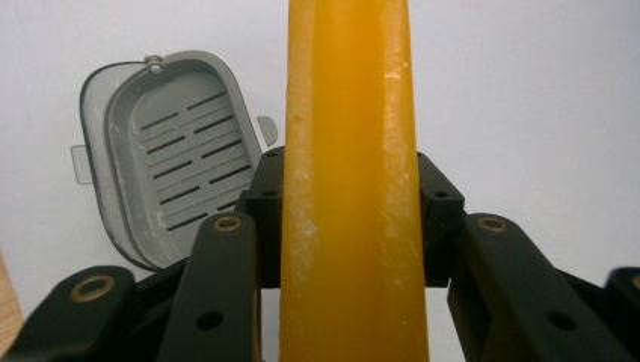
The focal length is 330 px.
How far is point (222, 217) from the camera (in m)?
0.080
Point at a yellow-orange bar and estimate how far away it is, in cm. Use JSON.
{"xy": [352, 302], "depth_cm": 7.1}
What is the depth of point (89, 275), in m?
0.061
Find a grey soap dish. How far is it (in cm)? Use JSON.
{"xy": [177, 141], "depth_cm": 19.4}
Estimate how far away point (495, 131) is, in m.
0.261
